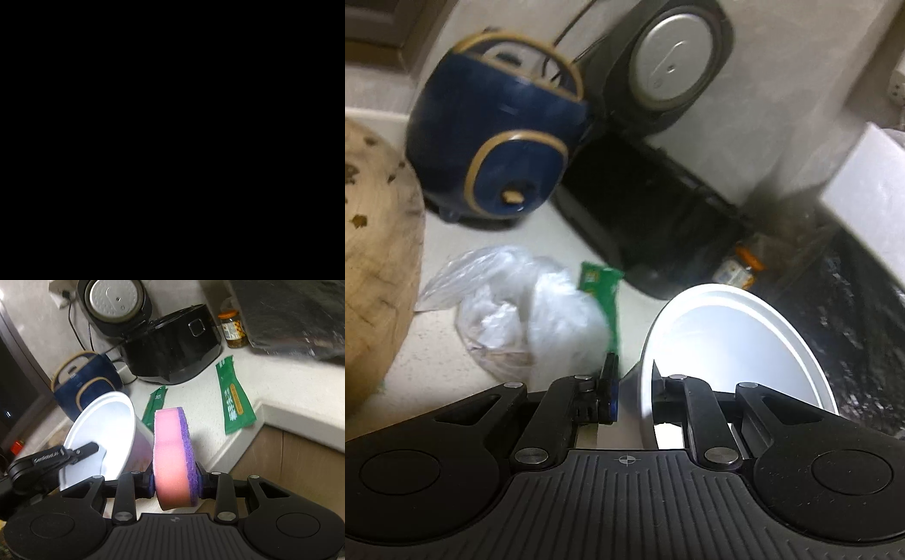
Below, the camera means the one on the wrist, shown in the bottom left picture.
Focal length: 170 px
Prompt: Estimate the camera's range to the point at x=91, y=454.
Response: Roughly 9.2 inches.

Prompt: How much distance separates the camera from the point at x=151, y=375?
Response: Roughly 19.2 inches.

Prompt: Let me check the distance from the point at x=151, y=375 to the point at x=91, y=454.
Response: Roughly 12.4 inches.

Prompt: Quick one: depth of the point at x=150, y=338?
Response: Roughly 15.5 inches.

Prompt: Pick the farther one: the point at x=301, y=319 or the point at x=39, y=430.
Response: The point at x=39, y=430.

Prompt: Say the depth of the point at x=177, y=294.
Response: Roughly 21.9 inches.

Prompt: What distance is the point at x=273, y=464 from the camera at?
Response: Roughly 14.8 inches.

